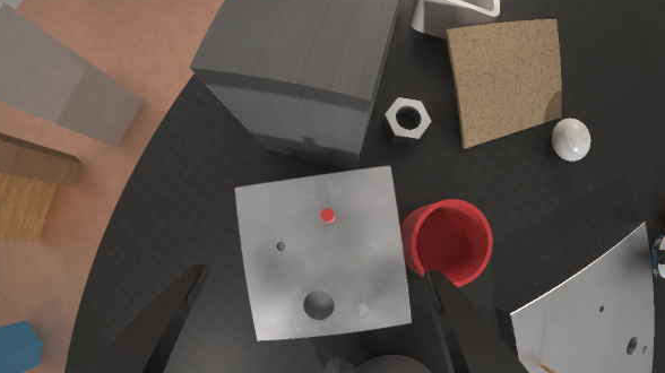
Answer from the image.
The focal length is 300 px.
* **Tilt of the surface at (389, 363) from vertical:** 5 degrees
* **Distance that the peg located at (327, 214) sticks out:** 2.2 centimetres
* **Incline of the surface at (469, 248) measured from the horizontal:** 89 degrees
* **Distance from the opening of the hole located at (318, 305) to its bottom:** 2.2 centimetres
